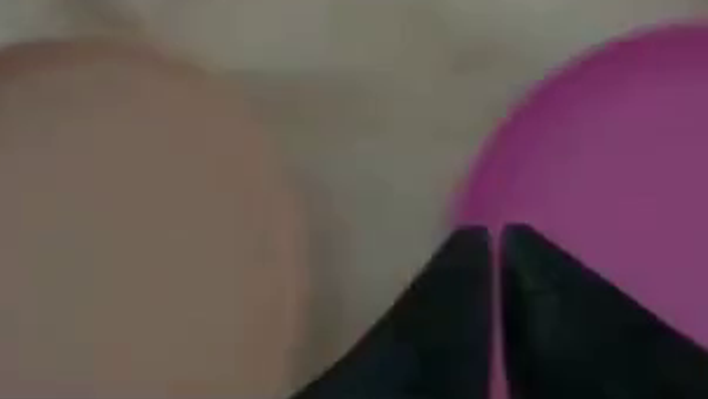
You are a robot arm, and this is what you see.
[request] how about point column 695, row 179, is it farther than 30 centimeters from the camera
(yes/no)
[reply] no
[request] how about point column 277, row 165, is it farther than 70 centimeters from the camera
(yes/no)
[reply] no
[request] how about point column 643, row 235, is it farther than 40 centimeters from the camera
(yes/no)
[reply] no
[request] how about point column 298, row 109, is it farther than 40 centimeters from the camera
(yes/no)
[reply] no
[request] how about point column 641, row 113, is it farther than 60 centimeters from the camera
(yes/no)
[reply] no
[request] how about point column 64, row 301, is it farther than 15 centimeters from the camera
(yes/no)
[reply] yes
